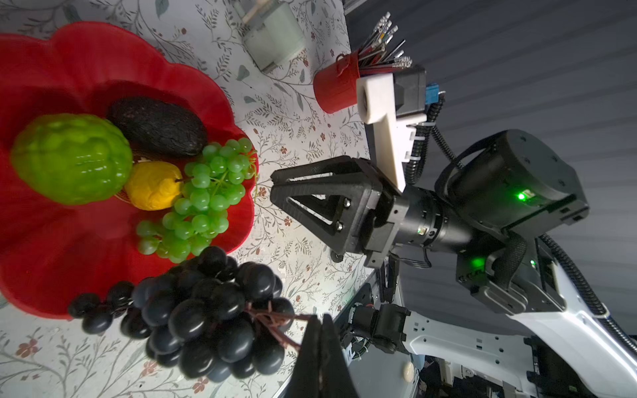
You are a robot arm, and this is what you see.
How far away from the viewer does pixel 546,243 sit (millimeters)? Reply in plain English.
The distance between the camera and pixel 546,243 comes out to 245 millimeters.
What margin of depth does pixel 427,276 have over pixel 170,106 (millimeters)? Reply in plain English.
Behind pixel 170,106, at a greater camera distance, sits pixel 427,276, by 513 millimeters.
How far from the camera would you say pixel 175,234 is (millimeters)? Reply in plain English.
The camera is separated from pixel 175,234 by 242 millimeters.
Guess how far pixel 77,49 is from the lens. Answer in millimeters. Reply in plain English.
From the viewpoint of this photo, pixel 77,49 is 197 millimeters away.
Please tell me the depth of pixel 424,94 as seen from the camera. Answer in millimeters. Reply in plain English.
Pixel 424,94 is at a depth of 167 millimeters.
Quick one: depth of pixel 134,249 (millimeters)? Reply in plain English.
The distance between the camera and pixel 134,249 comes out to 245 millimeters.
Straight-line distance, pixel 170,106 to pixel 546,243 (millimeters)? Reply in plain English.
Pixel 546,243 lies at a distance from pixel 170,106 of about 431 millimeters.
